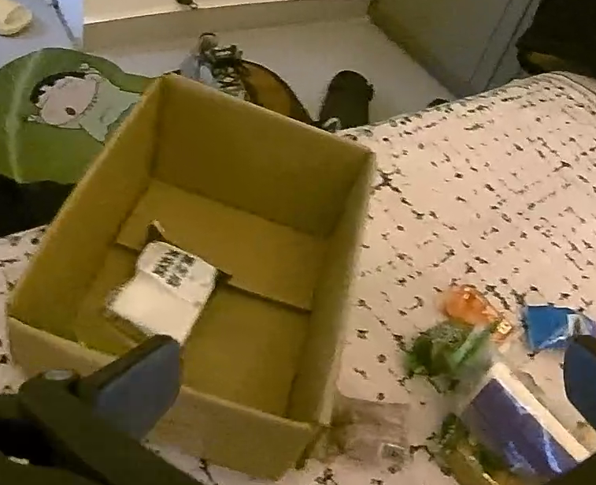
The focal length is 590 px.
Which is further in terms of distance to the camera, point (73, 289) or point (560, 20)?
point (560, 20)

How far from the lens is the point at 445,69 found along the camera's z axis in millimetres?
1552

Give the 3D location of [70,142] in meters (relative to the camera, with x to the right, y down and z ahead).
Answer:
(-0.444, -0.184, 1.063)

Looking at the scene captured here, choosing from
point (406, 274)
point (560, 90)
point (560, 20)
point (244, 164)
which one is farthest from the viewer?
point (560, 20)

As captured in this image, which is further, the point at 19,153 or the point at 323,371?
the point at 19,153

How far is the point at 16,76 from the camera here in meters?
1.142

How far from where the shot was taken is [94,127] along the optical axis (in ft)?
3.626

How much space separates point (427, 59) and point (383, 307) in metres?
1.344

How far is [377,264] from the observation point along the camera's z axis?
1.439ft

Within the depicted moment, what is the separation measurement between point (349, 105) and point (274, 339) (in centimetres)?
100.2

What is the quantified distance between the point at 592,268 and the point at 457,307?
0.166 meters

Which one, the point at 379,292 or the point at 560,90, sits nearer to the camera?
the point at 379,292

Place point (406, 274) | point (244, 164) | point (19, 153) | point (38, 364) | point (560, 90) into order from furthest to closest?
1. point (19, 153)
2. point (560, 90)
3. point (406, 274)
4. point (244, 164)
5. point (38, 364)

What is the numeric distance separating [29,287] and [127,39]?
1201 mm

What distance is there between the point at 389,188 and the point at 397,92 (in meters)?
1.051

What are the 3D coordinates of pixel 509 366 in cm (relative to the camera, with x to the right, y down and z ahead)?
(12.1, 7.3, 32.0)

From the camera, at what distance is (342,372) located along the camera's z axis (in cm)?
36.5

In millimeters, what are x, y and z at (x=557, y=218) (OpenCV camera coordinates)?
(241, -20, 509)

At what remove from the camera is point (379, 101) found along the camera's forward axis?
55.73 inches

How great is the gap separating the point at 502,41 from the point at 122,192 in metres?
1.287

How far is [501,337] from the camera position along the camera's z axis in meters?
0.389

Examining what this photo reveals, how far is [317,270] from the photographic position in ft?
1.333

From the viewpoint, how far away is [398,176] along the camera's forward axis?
499 mm
